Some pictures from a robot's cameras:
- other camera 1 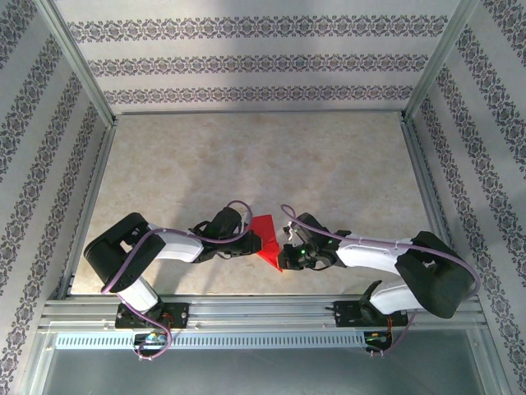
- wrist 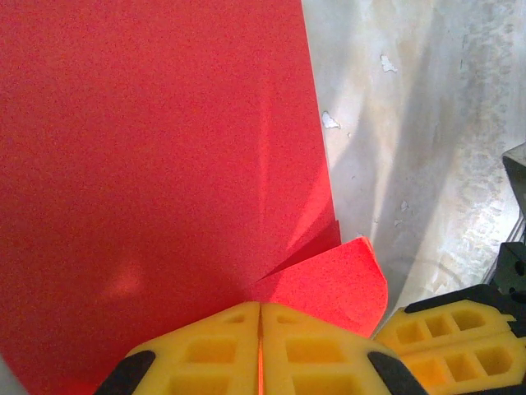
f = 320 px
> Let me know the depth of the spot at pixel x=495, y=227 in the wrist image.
About 363 mm.
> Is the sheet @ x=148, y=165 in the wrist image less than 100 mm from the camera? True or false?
true
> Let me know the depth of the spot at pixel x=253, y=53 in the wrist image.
The depth is 88 mm.
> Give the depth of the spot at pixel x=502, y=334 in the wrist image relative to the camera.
The spot at pixel x=502, y=334 in the wrist image sits about 120 mm away.
